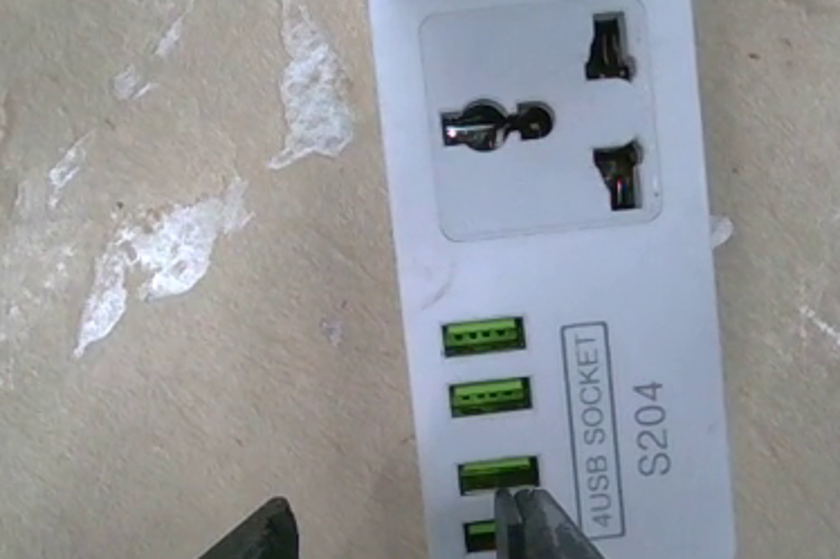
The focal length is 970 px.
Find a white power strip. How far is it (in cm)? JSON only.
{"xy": [535, 63], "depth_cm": 14.3}
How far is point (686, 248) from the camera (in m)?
0.148
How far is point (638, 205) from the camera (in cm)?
14.7
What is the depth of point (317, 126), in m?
0.174
